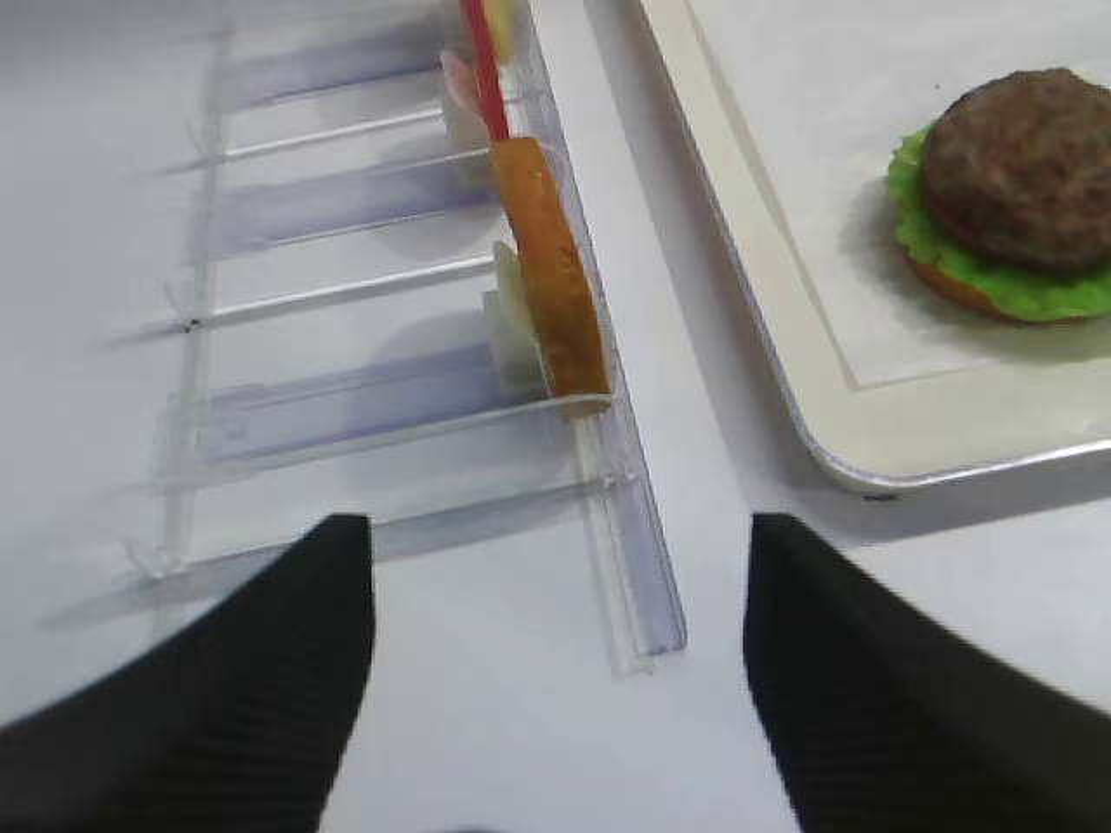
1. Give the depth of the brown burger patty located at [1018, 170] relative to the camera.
31.5 centimetres.
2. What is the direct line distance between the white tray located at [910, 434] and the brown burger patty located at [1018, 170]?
10.7 centimetres.
